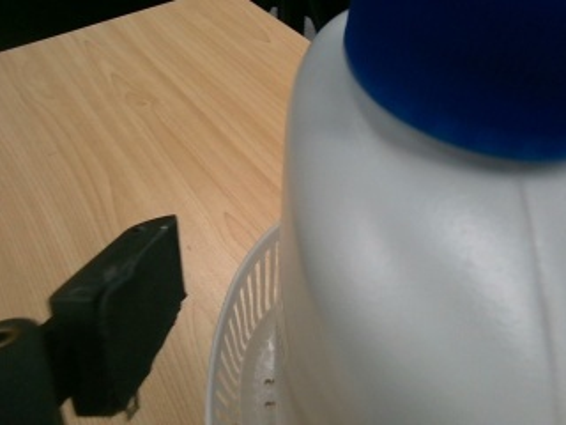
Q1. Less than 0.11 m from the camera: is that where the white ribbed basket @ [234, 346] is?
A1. Nope.

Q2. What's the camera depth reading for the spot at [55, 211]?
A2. 0.295 m.

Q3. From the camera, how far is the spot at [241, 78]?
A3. 0.394 m.

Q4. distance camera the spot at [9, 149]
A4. 0.334 m.

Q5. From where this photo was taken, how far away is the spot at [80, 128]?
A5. 0.349 m.

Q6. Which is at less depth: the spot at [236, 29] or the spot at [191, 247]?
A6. The spot at [191, 247].

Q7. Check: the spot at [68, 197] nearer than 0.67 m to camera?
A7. Yep.

